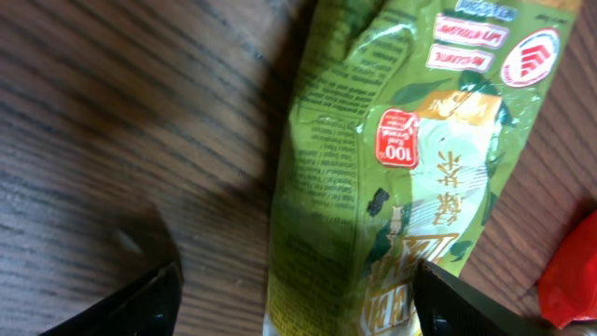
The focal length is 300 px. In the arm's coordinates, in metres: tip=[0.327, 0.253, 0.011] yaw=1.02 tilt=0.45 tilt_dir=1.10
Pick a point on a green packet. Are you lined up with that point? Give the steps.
Green packet: at (425, 76)
Going straight down, the gripper lands at: (295, 277)
Offset right in the image ≈ 0.027 m
Offset up in the image ≈ 0.061 m
Image right, in the arm's axes = (cos(yaw), sin(yaw)) = (cos(1.02), sin(1.02)) = (0.523, 0.852)
Image up, in the arm's axes = (-sin(yaw), cos(yaw)) = (-0.852, 0.523)
Move = offset right × image right + offset up × image up = 0.027 × (0.523, 0.852) + 0.061 × (-0.852, 0.523) = (-0.038, 0.055) m
New position = tip + move = (0.327, 0.253) + (-0.038, 0.055) = (0.289, 0.308) m
Distance to move = √((-0.038)² + 0.055²) = 0.067 m
Lined up (within 0.02 m)? 0.067 ≥ 0.02, so no
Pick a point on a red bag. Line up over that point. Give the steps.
Red bag: at (569, 279)
Going straight down, the gripper lands at: (295, 277)
Offset right in the image ≈ 0.204 m
Offset up in the image ≈ -0.080 m
Image right, in the arm's axes = (cos(yaw), sin(yaw)) = (cos(1.02), sin(1.02)) = (0.523, 0.852)
Image up, in the arm's axes = (-sin(yaw), cos(yaw)) = (-0.852, 0.523)
Move = offset right × image right + offset up × image up = 0.204 × (0.523, 0.852) + (-0.080) × (-0.852, 0.523) = (0.175, 0.132) m
New position = tip + move = (0.327, 0.253) + (0.175, 0.132) = (0.502, 0.385) m
Distance to move = √(0.175² + 0.132²) = 0.219 m
Already lined up (within 0.02 m)? 0.219 ≥ 0.02, so no
